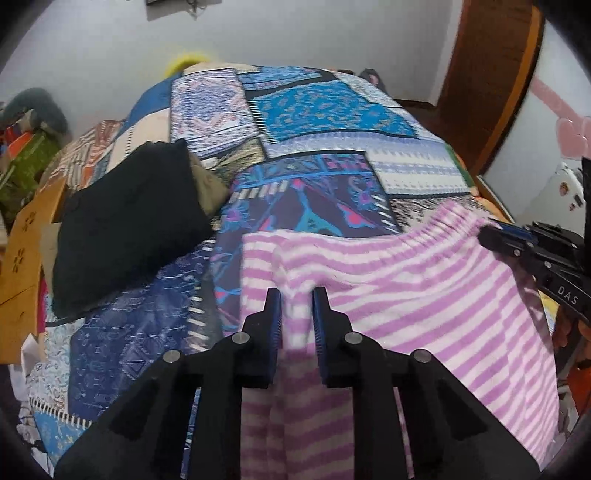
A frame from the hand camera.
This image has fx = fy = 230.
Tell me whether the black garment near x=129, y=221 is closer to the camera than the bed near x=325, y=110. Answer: yep
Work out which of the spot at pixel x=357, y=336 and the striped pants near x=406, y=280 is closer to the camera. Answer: spot at pixel x=357, y=336
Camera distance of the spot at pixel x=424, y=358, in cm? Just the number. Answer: 6.4
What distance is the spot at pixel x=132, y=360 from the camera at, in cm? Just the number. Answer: 13.7
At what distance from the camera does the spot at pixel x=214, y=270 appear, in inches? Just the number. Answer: 6.6
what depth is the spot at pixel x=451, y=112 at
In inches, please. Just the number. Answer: 59.2
